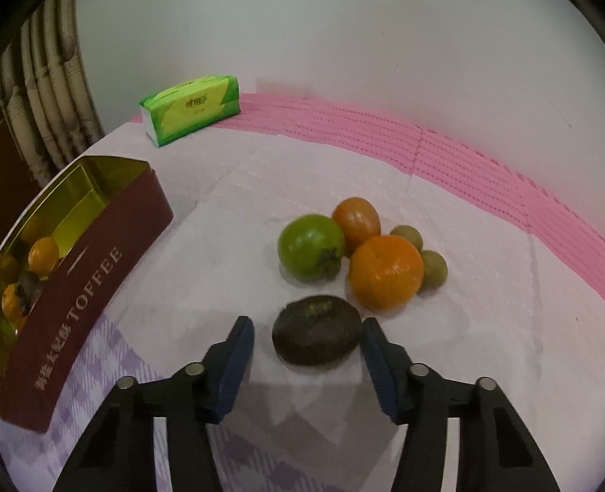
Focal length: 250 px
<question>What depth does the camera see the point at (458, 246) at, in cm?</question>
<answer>15.8 cm.</answer>
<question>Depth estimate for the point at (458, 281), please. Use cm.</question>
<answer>13.9 cm.</answer>
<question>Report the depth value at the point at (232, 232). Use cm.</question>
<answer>16.5 cm.</answer>
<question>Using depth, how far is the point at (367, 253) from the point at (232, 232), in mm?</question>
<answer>94 mm.</answer>
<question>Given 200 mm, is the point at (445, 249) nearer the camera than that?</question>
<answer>Yep.</answer>
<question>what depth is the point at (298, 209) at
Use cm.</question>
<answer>17.8 cm.</answer>
